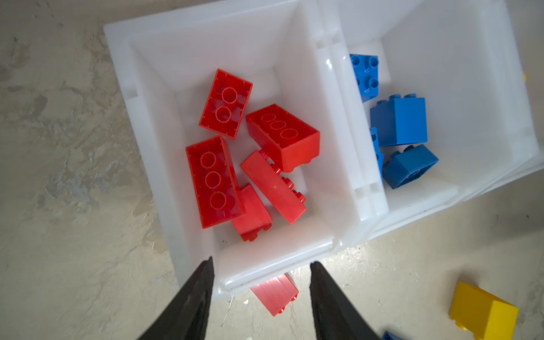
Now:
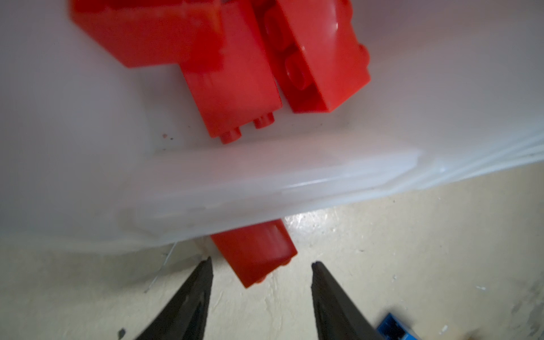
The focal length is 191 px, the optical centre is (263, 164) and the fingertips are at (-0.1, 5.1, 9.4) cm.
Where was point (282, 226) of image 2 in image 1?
[288, 276]
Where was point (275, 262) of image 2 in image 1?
[288, 298]
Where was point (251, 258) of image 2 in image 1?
[274, 298]
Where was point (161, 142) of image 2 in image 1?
[222, 244]
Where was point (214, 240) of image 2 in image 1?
[252, 290]
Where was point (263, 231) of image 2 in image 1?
[278, 281]
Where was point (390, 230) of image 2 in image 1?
[363, 267]
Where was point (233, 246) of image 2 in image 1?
[263, 292]
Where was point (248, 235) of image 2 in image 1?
[270, 285]
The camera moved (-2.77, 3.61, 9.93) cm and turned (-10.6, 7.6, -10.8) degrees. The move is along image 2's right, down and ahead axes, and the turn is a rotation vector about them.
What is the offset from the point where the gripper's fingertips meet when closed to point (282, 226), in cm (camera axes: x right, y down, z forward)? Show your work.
In image 1: (288, 276)
Lens distortion: small, but non-square pixels can throw off triangulation
Depth by eye: about 9.4 cm
Right of the camera: about 0.9 cm
Down from the camera: about 2.8 cm
Offset = (right, down, depth) - fingertips = (0.9, 2.8, 9.4) - (-0.1, 5.1, 9.4) = (1.0, -2.3, 0.0) cm
If I closed now, would that point be between the fingertips? no
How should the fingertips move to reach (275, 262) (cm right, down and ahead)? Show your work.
In image 1: (288, 298)
Lens distortion: small
With the camera's turn undone = (288, 298) rotated by (10.6, -7.6, 10.8) degrees = (242, 251)
Disparity in x = 242 - 275 = -33 px
Pixels from centre = 242 - 263 = -21 px
Depth = (focal length * move right - pixels from centre * move ahead) / disparity = (191 * (-2.77) - (-21) * 9.93) / (-33) = (-529.07 - (-208.53)) / (-33) = -320.54 / (-33) = 9.7 cm
Right of the camera: about 0.6 cm
Down from the camera: about 4.6 cm
Offset = (right, down, depth) - fingertips = (0.6, 4.6, 9.7) - (-0.1, 5.1, 9.4) = (0.7, -0.5, 0.3) cm
If I closed now, would that point be between the fingertips? yes
